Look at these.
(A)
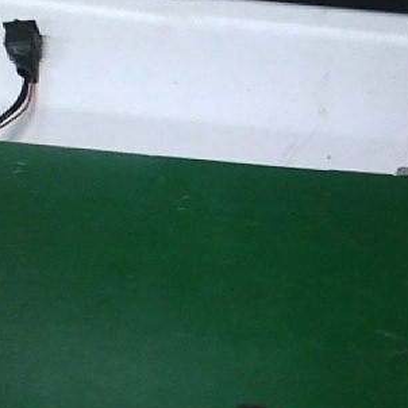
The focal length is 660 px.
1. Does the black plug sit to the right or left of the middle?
left
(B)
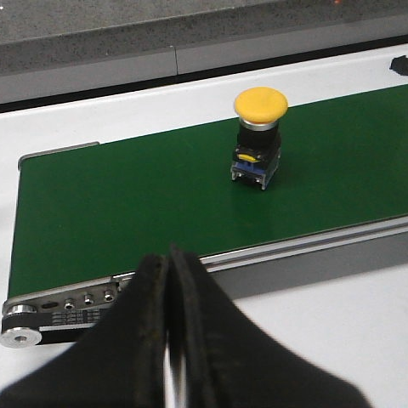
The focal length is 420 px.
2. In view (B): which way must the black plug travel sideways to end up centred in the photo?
left
